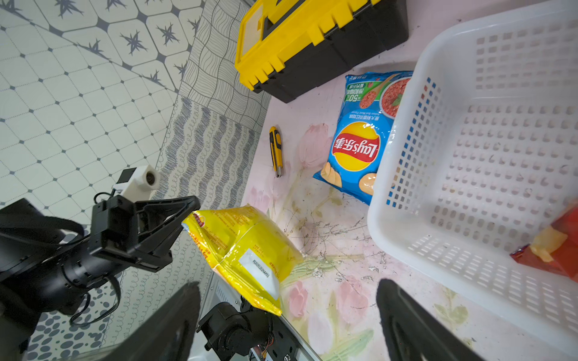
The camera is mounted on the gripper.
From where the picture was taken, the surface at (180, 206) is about 27.7 cm away.
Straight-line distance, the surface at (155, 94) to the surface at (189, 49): 14.7 cm.
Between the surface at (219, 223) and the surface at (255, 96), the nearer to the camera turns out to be the surface at (219, 223).
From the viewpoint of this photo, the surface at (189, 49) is 54.5 cm away.
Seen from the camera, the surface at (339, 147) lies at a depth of 35.8 cm.
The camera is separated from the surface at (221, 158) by 65.7 cm.
